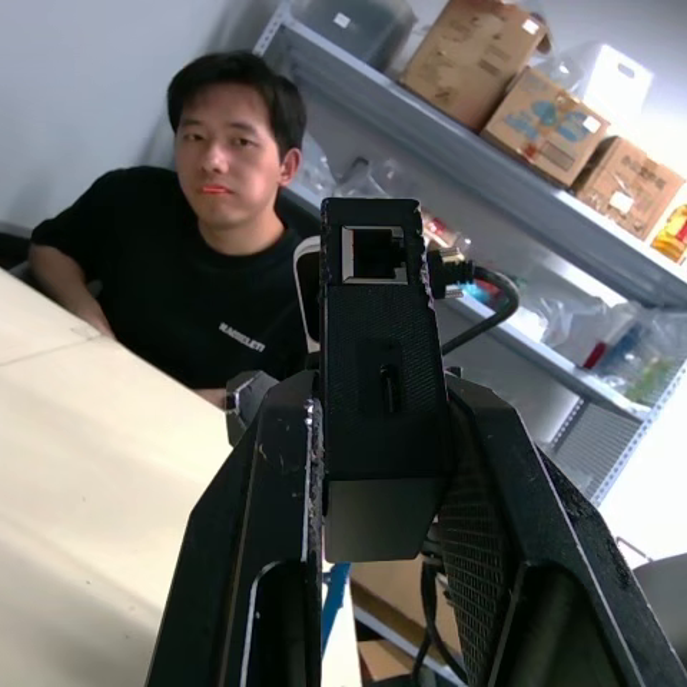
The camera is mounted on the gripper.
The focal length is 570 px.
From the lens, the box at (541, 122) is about 54.8 in away.
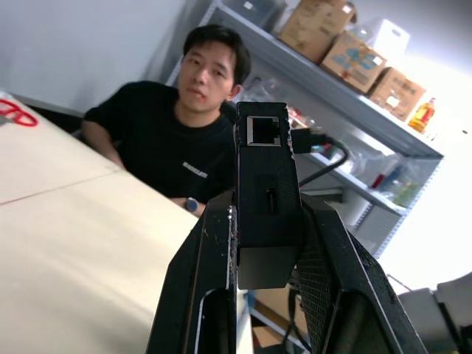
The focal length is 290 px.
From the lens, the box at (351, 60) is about 54.6 in away.
